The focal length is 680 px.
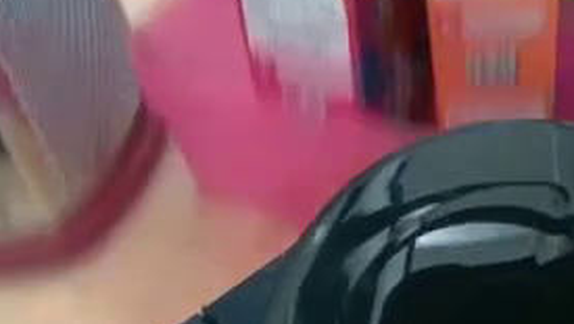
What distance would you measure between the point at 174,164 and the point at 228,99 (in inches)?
2.83

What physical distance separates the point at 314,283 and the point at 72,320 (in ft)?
0.62

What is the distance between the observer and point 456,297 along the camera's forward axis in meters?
0.06

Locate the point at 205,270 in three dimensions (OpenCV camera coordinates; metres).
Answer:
(-0.027, 0.037, 0.244)

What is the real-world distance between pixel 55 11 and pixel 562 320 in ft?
0.67

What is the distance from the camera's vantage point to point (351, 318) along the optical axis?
63mm

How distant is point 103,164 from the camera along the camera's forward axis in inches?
10.20

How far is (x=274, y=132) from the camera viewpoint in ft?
0.71

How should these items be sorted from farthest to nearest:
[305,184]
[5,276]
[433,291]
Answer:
1. [5,276]
2. [305,184]
3. [433,291]

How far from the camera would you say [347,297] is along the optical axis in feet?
0.21

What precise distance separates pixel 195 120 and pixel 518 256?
18.0cm

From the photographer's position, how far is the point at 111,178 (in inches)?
10.32

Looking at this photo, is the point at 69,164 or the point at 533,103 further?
the point at 69,164

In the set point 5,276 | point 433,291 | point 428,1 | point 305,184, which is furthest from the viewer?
point 5,276

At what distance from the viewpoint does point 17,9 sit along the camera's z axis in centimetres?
21.2

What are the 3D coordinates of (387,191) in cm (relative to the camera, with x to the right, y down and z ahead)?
(1.0, 0.3, 6.6)

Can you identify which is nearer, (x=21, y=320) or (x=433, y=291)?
(x=433, y=291)

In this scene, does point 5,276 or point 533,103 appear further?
point 5,276

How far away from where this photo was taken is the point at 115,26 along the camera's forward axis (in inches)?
10.27

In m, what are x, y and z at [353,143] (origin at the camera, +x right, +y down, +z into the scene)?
(0.020, -0.006, 0.201)

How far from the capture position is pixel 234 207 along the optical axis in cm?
26.2

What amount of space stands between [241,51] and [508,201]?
0.18m

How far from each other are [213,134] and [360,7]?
66 mm
